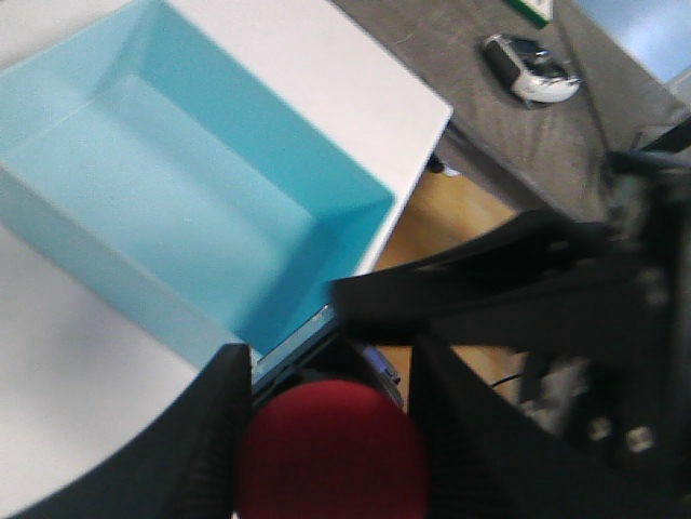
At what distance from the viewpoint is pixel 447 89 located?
915mm

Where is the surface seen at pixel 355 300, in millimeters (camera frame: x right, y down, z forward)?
(3, 17, 139)

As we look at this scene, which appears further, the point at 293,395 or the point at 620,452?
the point at 620,452

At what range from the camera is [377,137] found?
2.440ft

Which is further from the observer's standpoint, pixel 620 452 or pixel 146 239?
pixel 146 239

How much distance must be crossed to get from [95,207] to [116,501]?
467 millimetres

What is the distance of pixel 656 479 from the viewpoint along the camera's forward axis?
0.141 meters

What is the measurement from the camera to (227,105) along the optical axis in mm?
559

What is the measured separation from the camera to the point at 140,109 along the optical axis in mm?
555

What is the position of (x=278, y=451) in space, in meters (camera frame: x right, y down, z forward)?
(-0.012, 0.039, 0.097)

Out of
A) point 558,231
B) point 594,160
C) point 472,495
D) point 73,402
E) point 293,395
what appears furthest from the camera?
point 594,160

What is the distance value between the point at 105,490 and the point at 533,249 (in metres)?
0.125

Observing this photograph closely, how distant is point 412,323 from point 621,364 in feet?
0.168

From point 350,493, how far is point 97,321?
40.9 cm

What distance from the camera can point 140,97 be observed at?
0.561 m

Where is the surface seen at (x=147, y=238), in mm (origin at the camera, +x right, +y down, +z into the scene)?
(-185, 3, 496)

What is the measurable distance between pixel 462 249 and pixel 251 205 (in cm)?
43.6

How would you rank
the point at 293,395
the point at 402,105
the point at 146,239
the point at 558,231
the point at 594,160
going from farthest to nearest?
the point at 594,160 > the point at 402,105 > the point at 146,239 > the point at 558,231 > the point at 293,395

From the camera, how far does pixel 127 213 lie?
497 millimetres

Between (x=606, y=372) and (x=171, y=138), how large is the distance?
0.502 metres

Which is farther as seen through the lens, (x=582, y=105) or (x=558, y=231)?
(x=582, y=105)

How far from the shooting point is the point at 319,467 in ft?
0.312

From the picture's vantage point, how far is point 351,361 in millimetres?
133
